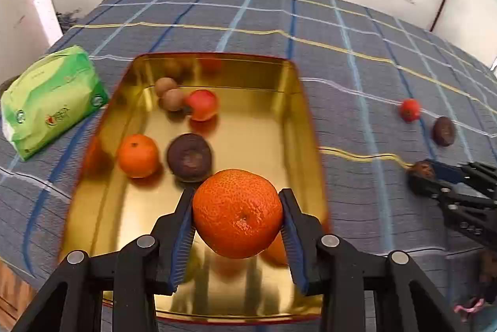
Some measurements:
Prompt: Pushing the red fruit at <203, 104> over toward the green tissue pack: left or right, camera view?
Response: left

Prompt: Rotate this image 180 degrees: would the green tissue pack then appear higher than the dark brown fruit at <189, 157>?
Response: no

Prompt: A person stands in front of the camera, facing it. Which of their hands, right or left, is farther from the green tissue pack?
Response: left

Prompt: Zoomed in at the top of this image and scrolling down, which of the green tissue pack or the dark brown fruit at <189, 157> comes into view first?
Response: the green tissue pack

